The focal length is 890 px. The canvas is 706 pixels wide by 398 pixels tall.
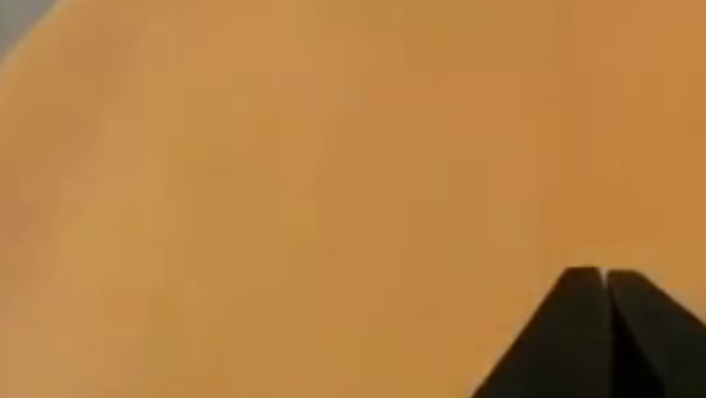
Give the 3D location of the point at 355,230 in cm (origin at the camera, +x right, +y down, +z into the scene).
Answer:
(0.2, 0.7, 20.4)

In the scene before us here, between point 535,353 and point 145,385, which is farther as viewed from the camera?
point 145,385

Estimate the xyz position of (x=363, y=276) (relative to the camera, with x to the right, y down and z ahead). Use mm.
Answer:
(3, 17, 199)

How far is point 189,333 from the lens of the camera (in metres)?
0.21

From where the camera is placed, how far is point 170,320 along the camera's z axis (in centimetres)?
21.0

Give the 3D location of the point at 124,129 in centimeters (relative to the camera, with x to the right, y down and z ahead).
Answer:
(-5.5, -1.8, 23.5)

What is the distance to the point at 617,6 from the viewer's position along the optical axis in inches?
8.07

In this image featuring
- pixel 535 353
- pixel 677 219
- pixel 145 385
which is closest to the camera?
pixel 535 353

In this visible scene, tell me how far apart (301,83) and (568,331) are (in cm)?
15.0

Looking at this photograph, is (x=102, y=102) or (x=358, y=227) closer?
(x=358, y=227)

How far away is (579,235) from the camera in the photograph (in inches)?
7.33

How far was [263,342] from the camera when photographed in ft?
0.66

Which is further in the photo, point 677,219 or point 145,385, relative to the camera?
point 145,385

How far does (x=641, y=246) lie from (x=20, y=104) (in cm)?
16.2

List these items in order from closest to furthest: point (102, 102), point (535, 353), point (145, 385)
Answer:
1. point (535, 353)
2. point (145, 385)
3. point (102, 102)

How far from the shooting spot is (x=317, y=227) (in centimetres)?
20.7

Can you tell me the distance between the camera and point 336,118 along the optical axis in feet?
0.71

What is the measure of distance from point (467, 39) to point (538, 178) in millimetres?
42

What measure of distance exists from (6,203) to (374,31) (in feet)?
0.32

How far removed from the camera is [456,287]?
0.626 feet

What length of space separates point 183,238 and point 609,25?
0.11 metres

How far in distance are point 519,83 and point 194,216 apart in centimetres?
8.2

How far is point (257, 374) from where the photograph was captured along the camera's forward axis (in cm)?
19.8
